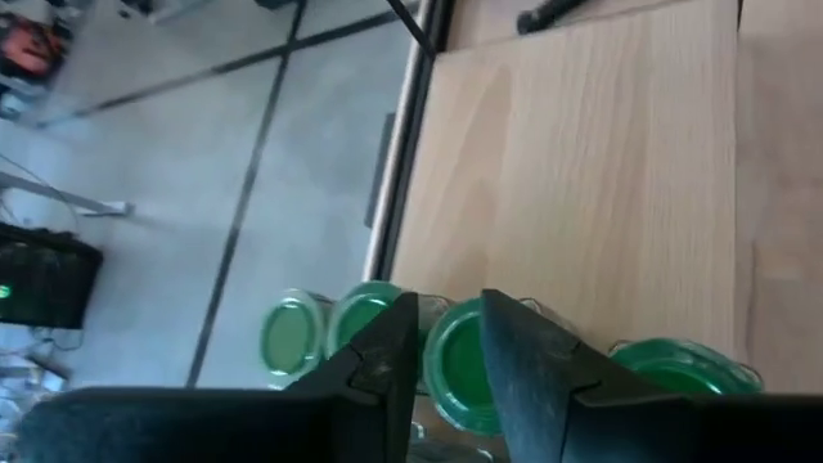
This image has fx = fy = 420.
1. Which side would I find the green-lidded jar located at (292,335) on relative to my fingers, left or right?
left
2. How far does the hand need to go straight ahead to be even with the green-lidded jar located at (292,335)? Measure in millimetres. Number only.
57
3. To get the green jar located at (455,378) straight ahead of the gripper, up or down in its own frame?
down
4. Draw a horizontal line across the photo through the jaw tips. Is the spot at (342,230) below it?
no
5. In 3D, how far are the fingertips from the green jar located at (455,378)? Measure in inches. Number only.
1.5
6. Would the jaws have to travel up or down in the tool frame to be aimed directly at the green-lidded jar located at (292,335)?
down
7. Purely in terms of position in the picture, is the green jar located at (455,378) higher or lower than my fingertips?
lower
